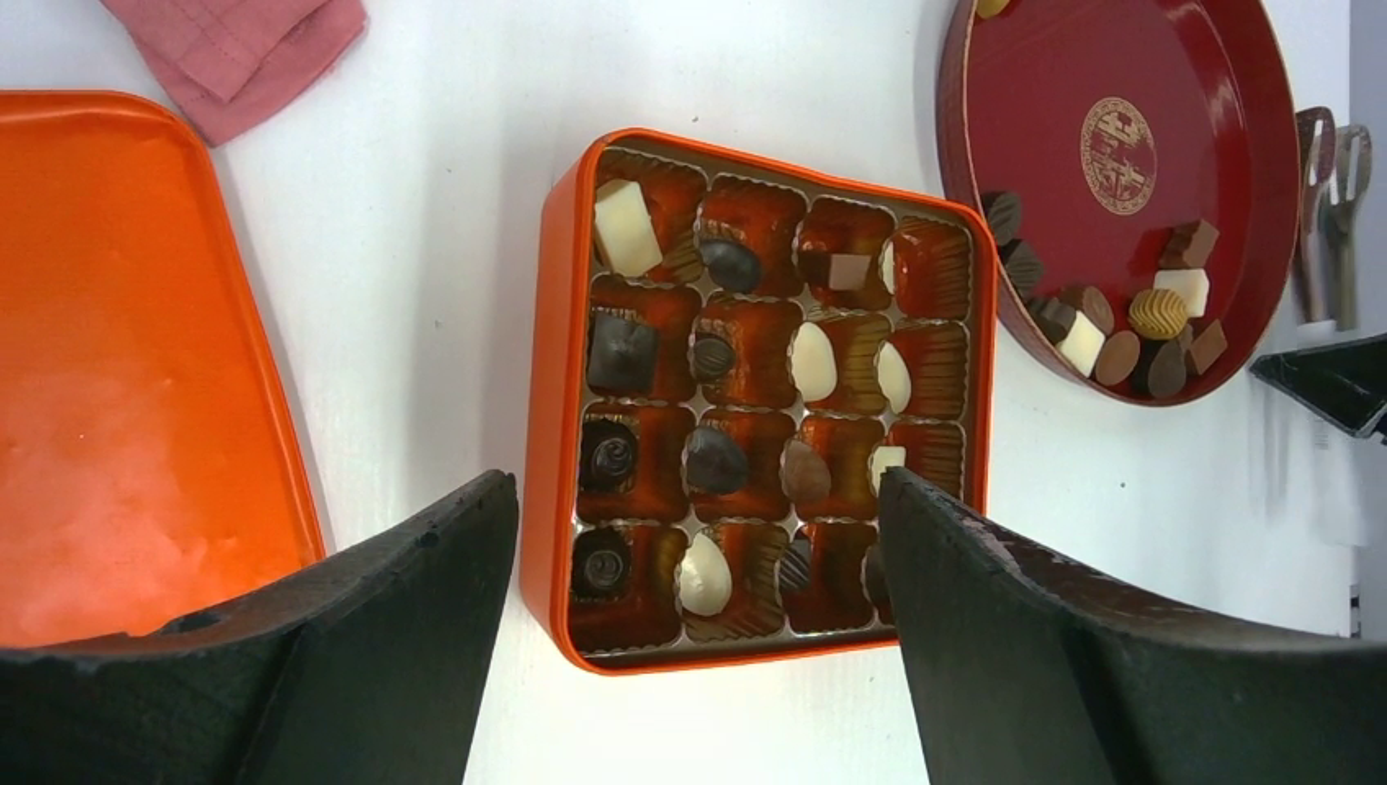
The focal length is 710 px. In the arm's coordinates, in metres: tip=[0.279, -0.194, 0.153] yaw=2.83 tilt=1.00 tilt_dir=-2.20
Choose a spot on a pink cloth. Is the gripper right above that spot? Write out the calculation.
Pink cloth: pixel (237, 53)
Spot straight below the gripper: (578, 464)
Error right in the image ≈ -0.102 m
Error up in the image ≈ 0.133 m
Image right, in the arm's axes = (cos(yaw), sin(yaw)) = (cos(2.83), sin(2.83)) = (-0.952, 0.307)
Image up, in the arm's axes = (-sin(yaw), cos(yaw)) = (-0.307, -0.952)
Move = error right * image right + error up * image up = -0.102 * (-0.952, 0.307) + 0.133 * (-0.307, -0.952) = (0.056, -0.158) m
New position = tip + move = (0.279, -0.194) + (0.056, -0.158) = (0.335, -0.352) m
Length of the move = sqrt(0.056^2 + (-0.158)^2) = 0.168 m
Lined up (within 0.02 m)? 0.168 >= 0.02, so no
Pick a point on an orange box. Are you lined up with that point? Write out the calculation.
Orange box: pixel (725, 195)
Spot straight below the gripper: (578, 464)
Error right in the image ≈ 0.060 m
Error up in the image ≈ 0.099 m
Image right, in the arm's axes = (cos(yaw), sin(yaw)) = (cos(2.83), sin(2.83)) = (-0.952, 0.307)
Image up, in the arm's axes = (-sin(yaw), cos(yaw)) = (-0.307, -0.952)
Move = error right * image right + error up * image up = 0.060 * (-0.952, 0.307) + 0.099 * (-0.307, -0.952) = (-0.088, -0.076) m
New position = tip + move = (0.279, -0.194) + (-0.088, -0.076) = (0.191, -0.270) m
Length of the move = sqrt((-0.088)^2 + (-0.076)^2) = 0.116 m
Lined up (within 0.02 m)? 0.116 >= 0.02, so no
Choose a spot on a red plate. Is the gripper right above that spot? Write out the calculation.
Red plate: pixel (1072, 72)
Spot straight below the gripper: (578, 464)
Error right in the image ≈ 0.300 m
Error up in the image ≈ 0.212 m
Image right, in the arm's axes = (cos(yaw), sin(yaw)) = (cos(2.83), sin(2.83)) = (-0.952, 0.307)
Image up, in the arm's axes = (-sin(yaw), cos(yaw)) = (-0.307, -0.952)
Move = error right * image right + error up * image up = 0.300 * (-0.952, 0.307) + 0.212 * (-0.307, -0.952) = (-0.351, -0.110) m
New position = tip + move = (0.279, -0.194) + (-0.351, -0.110) = (-0.072, -0.304) m
Length of the move = sqrt((-0.351)^2 + (-0.110)^2) = 0.368 m
Lined up (within 0.02 m)? 0.368 >= 0.02, so no
